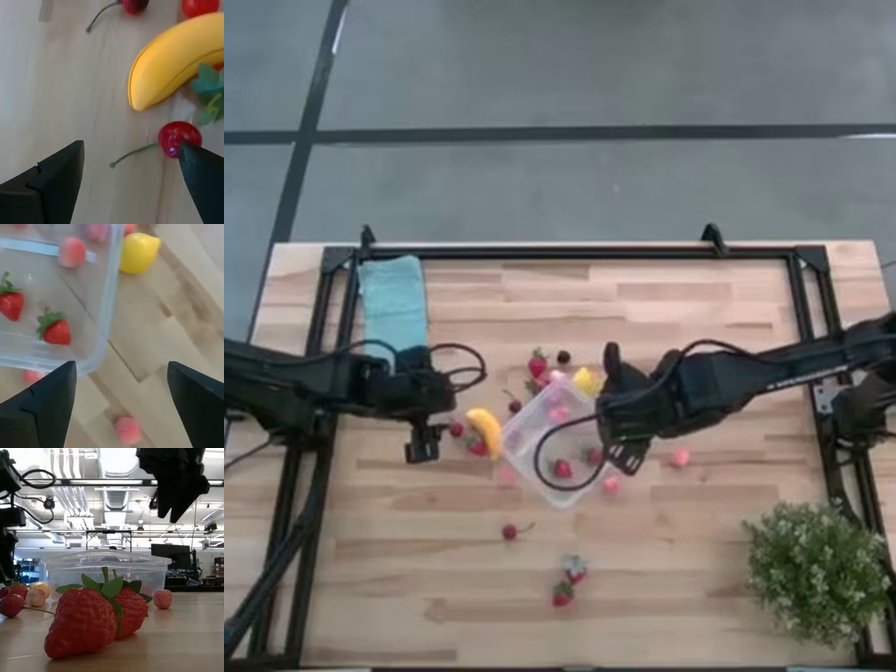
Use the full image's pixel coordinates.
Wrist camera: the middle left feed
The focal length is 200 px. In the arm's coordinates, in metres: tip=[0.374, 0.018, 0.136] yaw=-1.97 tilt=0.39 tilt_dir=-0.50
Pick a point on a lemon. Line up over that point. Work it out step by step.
Lemon: at (138, 252)
Where the gripper would land: (113, 354)
Error right in the picture ~ 0.027 m
Error up in the picture ~ 0.114 m
Picture right, in the arm's axes = (cos(yaw), sin(yaw)) = (cos(-1.97), sin(-1.97)) = (-0.389, -0.921)
Picture up, in the arm's axes = (-sin(yaw), cos(yaw)) = (0.921, -0.389)
Move = error right * picture right + error up * picture up = 0.027 * (-0.389, -0.921) + 0.114 * (0.921, -0.389) = (0.094, -0.069) m
New position = tip + move = (0.374, 0.018) + (0.094, -0.069) = (0.468, -0.051) m
Length of the move = sqrt(0.094**2 + (-0.069)**2) = 0.117 m
Lined up before moving (within 0.02 m)? 0.117 >= 0.02, so no
